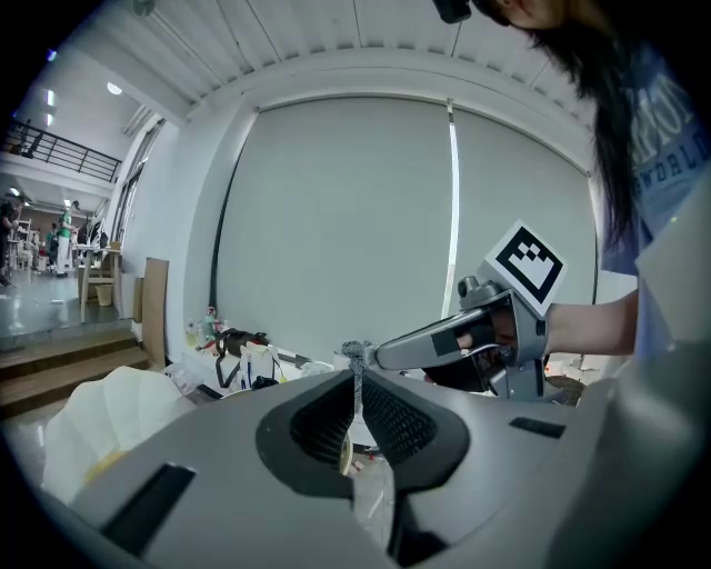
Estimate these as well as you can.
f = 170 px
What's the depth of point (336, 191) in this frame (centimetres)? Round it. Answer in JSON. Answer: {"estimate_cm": 97}
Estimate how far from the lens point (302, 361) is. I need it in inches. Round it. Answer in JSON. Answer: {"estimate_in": 41}
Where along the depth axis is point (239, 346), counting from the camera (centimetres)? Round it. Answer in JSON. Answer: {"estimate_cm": 101}
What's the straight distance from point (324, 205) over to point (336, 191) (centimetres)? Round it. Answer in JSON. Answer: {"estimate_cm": 11}
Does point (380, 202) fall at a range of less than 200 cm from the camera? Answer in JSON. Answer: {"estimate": true}
